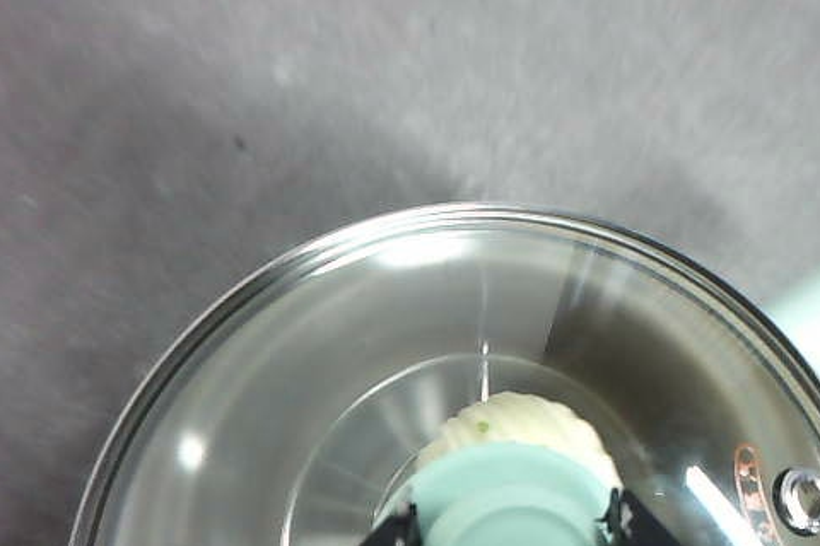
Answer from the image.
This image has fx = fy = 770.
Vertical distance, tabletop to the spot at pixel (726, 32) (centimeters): 0.0
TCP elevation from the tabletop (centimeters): 19.1
